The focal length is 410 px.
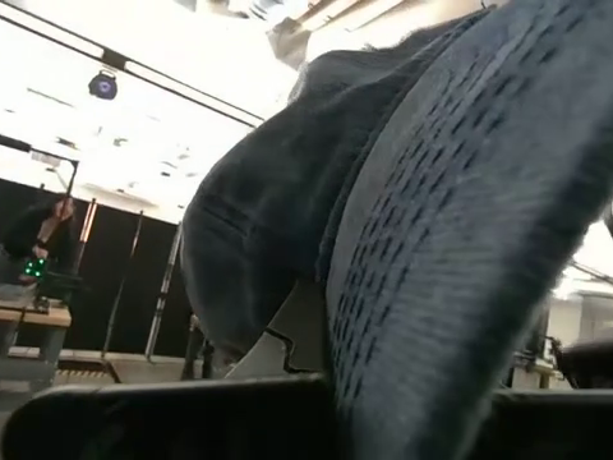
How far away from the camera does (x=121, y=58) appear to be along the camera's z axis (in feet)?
9.776

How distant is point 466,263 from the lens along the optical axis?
0.061 m

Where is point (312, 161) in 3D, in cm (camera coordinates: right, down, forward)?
(0.2, -2.1, 12.7)

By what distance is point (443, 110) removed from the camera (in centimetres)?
7.6

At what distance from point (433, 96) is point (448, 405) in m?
0.058

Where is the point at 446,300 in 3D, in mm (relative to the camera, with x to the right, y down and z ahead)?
(21, 11, 61)

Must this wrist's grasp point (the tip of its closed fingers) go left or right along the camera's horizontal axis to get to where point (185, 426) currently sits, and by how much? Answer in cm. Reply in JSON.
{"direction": "left", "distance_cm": 2.2}

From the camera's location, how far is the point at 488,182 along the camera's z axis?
6.3 cm

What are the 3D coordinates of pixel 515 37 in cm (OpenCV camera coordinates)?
(3.4, -3.2, 6.7)

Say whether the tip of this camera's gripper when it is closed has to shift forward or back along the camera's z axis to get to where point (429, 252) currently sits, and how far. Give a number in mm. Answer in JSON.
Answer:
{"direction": "back", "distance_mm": 42}

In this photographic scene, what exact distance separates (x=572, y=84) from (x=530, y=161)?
0.47 inches

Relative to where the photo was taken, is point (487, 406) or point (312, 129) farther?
point (312, 129)

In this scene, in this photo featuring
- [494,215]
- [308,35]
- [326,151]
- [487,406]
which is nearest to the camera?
[487,406]

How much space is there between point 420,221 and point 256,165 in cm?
7.5

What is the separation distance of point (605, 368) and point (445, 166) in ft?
0.803

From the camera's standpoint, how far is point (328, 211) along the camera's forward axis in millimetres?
119

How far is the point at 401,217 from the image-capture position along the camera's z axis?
0.248ft

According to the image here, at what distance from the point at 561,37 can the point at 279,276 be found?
9.0 cm

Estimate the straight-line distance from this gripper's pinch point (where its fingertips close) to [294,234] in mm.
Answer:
28

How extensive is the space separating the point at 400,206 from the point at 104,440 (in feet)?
0.192

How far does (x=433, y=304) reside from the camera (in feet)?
0.206

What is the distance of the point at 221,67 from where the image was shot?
121.29 inches

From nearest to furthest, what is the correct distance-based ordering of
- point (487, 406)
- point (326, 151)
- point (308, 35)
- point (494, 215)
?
point (487, 406) < point (494, 215) < point (326, 151) < point (308, 35)

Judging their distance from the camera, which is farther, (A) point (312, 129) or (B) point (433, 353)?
(A) point (312, 129)

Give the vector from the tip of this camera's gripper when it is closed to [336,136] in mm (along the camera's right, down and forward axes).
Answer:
(-2, -48, 15)

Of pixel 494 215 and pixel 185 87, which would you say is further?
pixel 185 87

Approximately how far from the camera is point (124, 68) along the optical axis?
301.2cm
